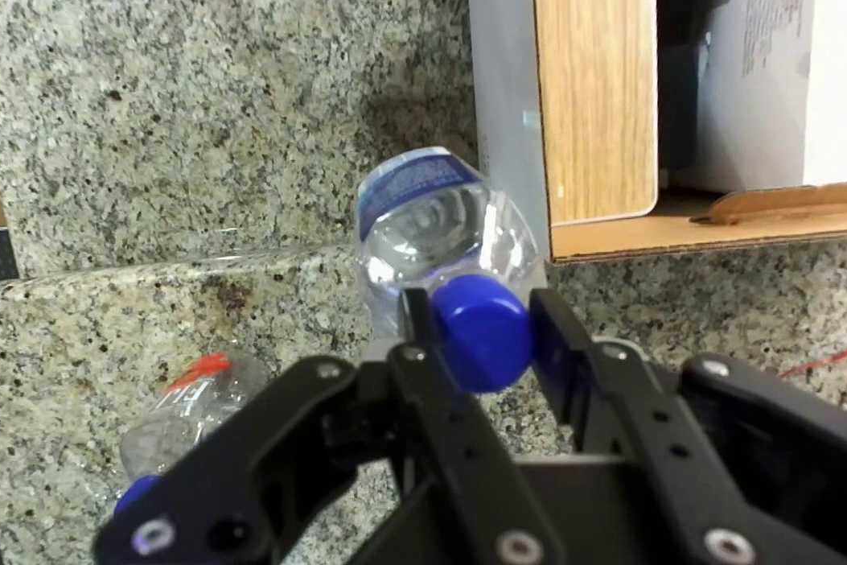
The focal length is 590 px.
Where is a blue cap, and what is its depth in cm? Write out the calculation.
Position in the image: (483, 332)
Edge pixels: (470, 275), (501, 390)
Apparent size = √((501 − 470)² + (390 − 275)²) = 119 px
Actual size ≈ 3.2 cm
Depth = focal length × actual size / apparent size = 590 × 3.2 / 119 = 15.9 cm
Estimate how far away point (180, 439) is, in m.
0.35
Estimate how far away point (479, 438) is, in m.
0.09
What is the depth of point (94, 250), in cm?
57.4
